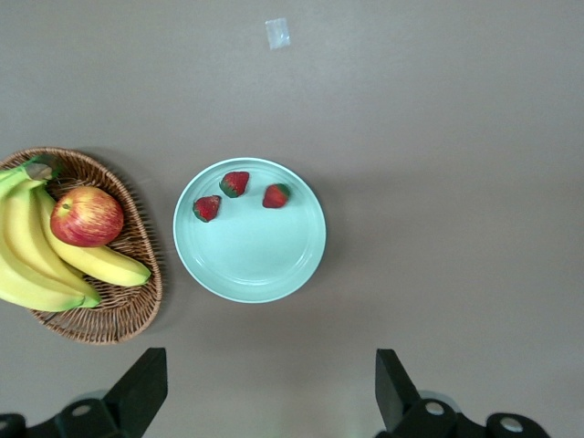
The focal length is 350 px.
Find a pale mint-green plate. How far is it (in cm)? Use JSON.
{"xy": [256, 253], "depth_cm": 48.6}
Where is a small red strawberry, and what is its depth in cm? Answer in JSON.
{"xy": [234, 182], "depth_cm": 43.3}
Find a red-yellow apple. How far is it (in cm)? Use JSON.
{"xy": [86, 216], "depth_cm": 40.3}
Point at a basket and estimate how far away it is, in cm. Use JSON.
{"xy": [126, 310], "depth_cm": 50.9}
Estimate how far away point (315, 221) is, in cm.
46.0
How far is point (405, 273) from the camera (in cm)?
49.4
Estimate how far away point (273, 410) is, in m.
0.570
